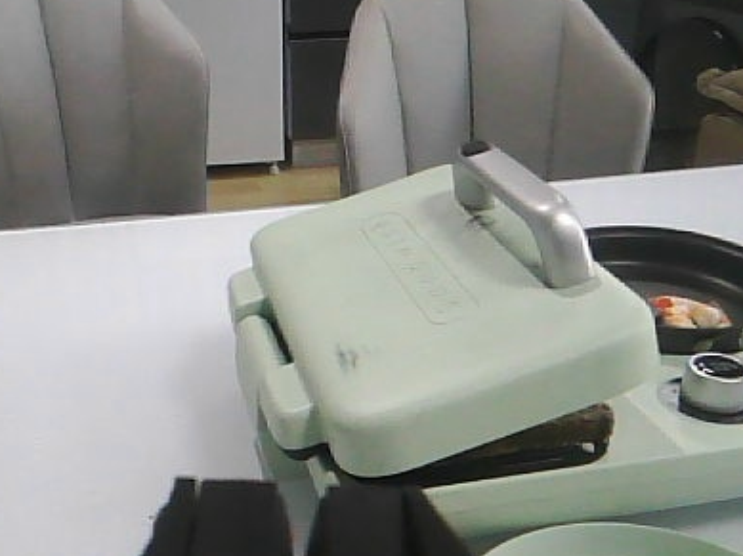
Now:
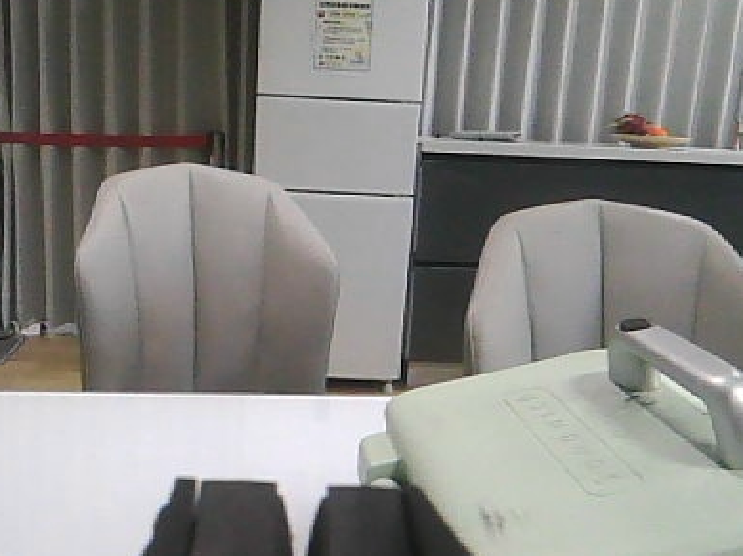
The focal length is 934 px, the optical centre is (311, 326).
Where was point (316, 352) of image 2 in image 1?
[193, 151]
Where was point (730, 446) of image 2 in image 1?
[553, 267]
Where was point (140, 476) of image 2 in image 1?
[22, 322]
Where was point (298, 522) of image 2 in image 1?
[181, 353]
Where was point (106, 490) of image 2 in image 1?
out of view
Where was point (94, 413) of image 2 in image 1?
out of view
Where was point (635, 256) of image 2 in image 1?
[499, 29]
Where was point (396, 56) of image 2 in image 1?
out of view
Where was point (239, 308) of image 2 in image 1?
[108, 112]
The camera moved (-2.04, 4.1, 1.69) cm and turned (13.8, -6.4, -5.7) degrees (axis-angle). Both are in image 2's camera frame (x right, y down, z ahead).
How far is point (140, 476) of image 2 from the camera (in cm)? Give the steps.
In image 1: (22, 322)
Lens distortion: small
Corrected for the turn = (22, 322) rotated by (-13.8, 6.4, 5.7) degrees = (118, 524)
Disparity in y = 524 − 476 = 48 px
Pixels from centre = 524 − 326 = 198 px
Depth = (focal length × move down − pixels from centre × move ahead) / disparity = (934 × 4.1 − 198 × 1.69) / 48 = (3829.4 − 334.62) / 48 = 3494.78 / 48 = 72.8 cm
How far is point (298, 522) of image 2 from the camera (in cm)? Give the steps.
In image 1: (181, 353)
Lens distortion: small
Corrected for the turn = (181, 353) rotated by (-13.8, 6.4, 5.7) degrees = (270, 574)
Disparity in y = 574 − 522 = 52 px
Pixels from centre = 574 − 326 = 248 px
Depth = (focal length × move down − pixels from centre × move ahead) / disparity = (934 × 4.1 − 248 × 1.69) / 52 = (3829.4 − 419.12) / 52 = 3410.28 / 52 = 65.6 cm
